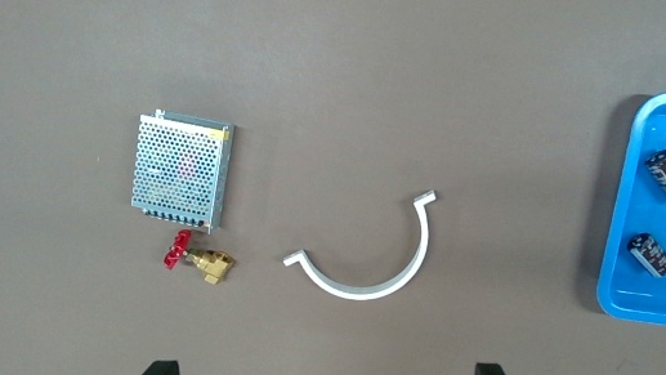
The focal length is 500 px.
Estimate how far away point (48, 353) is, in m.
0.673
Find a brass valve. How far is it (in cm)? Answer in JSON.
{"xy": [197, 262], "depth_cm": 61.2}
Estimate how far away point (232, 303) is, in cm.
64.4
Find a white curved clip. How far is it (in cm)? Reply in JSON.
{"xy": [358, 294], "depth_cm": 60.9}
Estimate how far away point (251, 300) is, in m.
0.641
